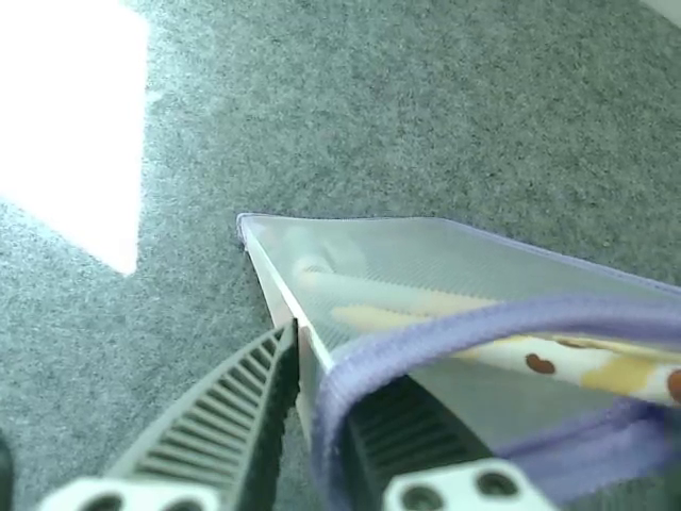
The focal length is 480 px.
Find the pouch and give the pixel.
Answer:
(426, 267)

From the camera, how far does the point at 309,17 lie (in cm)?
33.3

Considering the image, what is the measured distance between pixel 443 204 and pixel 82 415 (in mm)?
246

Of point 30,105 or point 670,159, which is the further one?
point 670,159

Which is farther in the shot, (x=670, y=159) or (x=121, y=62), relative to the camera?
(x=670, y=159)

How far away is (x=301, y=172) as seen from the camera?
12.05 inches

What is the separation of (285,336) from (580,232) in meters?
0.283

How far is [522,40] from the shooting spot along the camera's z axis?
367mm

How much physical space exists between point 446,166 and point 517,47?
0.119 metres

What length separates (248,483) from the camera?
0.264 feet

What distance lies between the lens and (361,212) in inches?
12.14

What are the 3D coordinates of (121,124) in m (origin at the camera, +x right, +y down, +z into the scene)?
(-0.130, -0.079, 0.289)

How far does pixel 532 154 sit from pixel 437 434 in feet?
0.991

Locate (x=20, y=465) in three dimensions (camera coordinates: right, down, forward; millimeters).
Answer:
(-160, 106, 241)

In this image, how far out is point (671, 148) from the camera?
1.228ft

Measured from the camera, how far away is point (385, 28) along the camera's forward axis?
1.123ft

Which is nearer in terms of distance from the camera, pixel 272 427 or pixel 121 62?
pixel 272 427

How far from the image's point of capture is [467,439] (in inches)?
3.48
